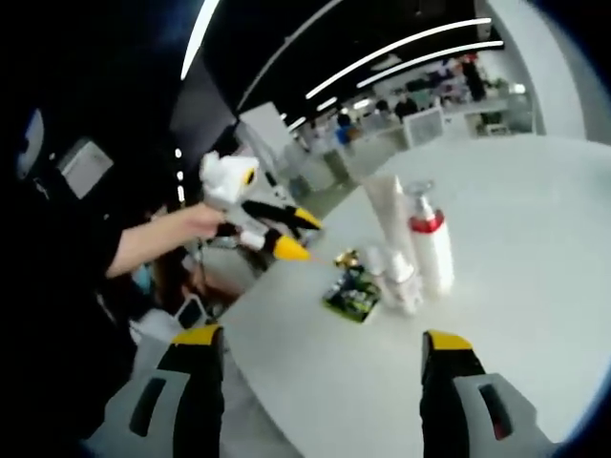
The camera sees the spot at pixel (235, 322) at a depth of 0.462 m.
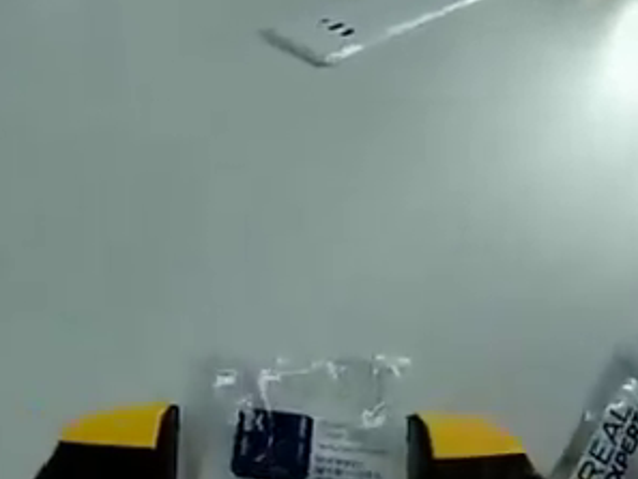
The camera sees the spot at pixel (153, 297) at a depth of 0.149 m.
